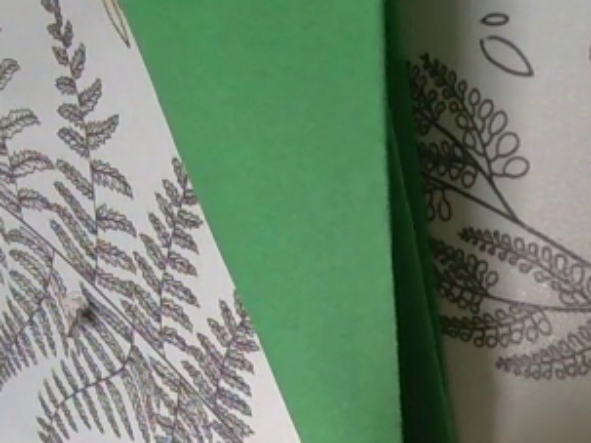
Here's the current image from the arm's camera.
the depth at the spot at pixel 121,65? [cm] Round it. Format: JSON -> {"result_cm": 12}
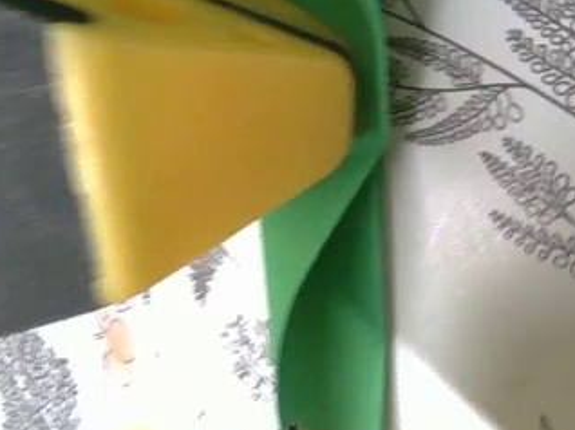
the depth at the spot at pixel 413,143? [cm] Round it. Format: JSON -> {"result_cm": 10}
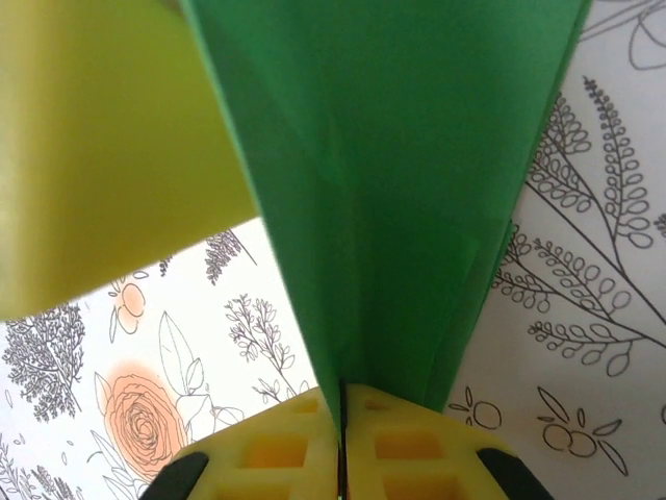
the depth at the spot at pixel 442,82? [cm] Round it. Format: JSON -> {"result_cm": 7}
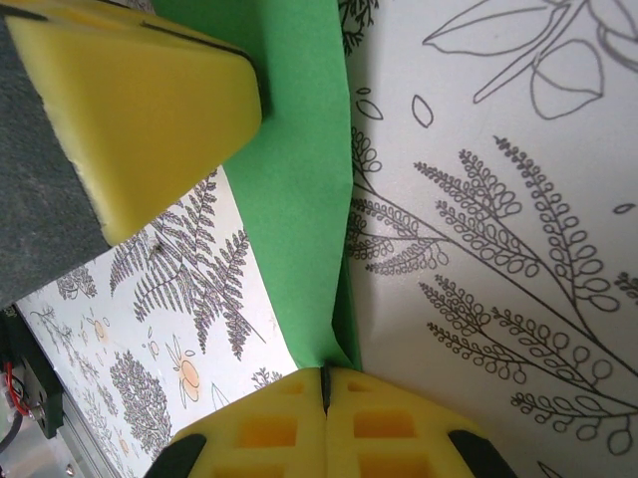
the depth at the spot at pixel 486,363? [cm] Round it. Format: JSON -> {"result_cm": 7}
